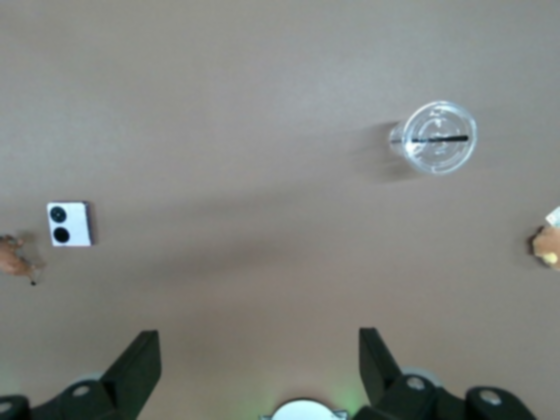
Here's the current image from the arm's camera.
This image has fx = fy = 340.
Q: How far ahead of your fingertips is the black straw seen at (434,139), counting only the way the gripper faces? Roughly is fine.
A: 31 cm
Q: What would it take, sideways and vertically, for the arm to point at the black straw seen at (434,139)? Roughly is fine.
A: 22 cm right, then 12 cm up
